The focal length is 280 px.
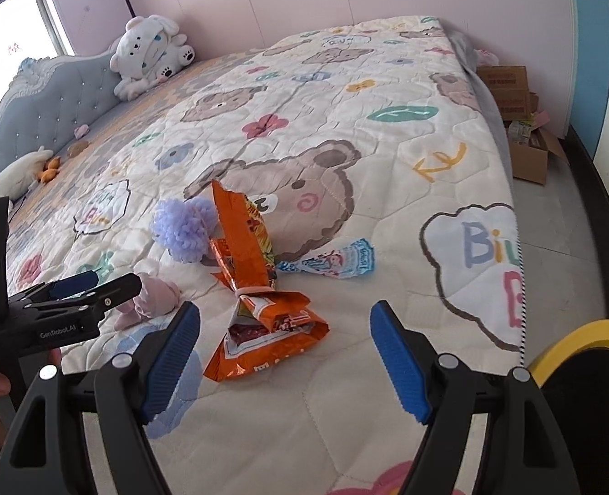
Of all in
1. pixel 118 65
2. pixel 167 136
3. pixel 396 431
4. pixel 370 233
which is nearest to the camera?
pixel 396 431

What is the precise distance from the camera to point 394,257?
0.697ft

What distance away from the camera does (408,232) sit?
0.736ft

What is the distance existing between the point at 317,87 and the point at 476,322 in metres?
0.550

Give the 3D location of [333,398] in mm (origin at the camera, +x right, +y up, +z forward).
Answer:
(19, -93, 153)

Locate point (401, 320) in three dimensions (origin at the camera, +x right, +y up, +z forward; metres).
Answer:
(0.067, -0.050, 0.180)

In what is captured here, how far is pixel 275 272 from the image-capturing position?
223 mm

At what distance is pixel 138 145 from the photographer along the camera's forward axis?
59.8 centimetres

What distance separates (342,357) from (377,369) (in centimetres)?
2.4

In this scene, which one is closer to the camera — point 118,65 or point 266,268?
point 266,268

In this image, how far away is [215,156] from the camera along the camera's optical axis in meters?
0.407

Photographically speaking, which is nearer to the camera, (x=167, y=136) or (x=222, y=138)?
(x=222, y=138)

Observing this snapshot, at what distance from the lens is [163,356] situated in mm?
78

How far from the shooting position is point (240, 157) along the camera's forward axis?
38.1 cm

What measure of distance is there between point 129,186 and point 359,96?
0.447 metres

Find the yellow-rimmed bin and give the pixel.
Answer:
(575, 336)

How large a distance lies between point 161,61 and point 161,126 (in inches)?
57.74

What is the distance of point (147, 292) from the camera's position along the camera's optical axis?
20.4 cm
